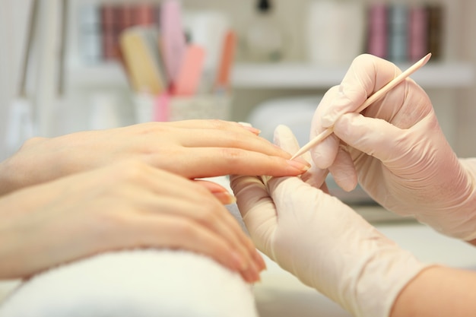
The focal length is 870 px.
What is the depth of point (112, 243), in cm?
44.2
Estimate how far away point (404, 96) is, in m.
0.565
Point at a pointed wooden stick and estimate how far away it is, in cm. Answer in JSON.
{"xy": [366, 103], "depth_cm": 55.6}
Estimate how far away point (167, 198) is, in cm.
45.5
